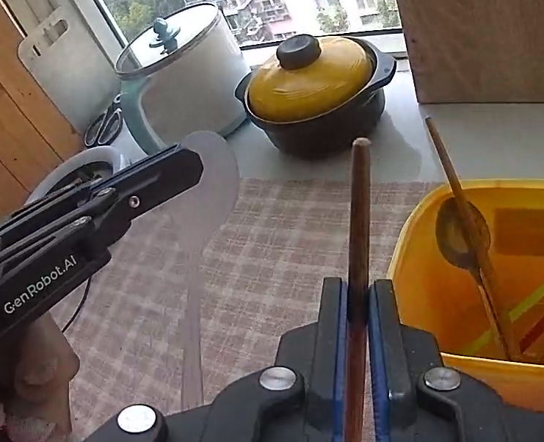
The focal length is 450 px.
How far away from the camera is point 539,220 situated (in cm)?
24.6

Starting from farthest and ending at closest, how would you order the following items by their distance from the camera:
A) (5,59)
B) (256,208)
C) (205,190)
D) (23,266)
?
(5,59) > (256,208) > (205,190) > (23,266)

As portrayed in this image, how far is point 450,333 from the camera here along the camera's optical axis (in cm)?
32.5

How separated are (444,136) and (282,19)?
350 millimetres

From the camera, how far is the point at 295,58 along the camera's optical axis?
469mm

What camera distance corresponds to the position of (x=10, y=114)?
2.232 ft

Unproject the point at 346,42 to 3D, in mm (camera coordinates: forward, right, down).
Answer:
(493, 83, -208)

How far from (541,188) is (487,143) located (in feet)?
0.77

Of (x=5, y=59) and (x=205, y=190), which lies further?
(x=5, y=59)

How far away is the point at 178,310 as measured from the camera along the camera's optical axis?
1.556 ft

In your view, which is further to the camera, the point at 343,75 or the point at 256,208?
the point at 256,208

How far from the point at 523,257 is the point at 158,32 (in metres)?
0.53

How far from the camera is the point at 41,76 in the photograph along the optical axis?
722 mm

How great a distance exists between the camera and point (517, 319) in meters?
0.28

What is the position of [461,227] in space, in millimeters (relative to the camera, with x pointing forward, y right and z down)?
(261, 116, 6)

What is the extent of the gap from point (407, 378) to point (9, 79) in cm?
81.1

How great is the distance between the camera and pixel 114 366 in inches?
18.24

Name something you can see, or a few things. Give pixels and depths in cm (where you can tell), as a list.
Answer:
- yellow tub (520, 369): 17.3 cm
- brown chopstick (359, 219)
- clear plastic spoon (214, 172)
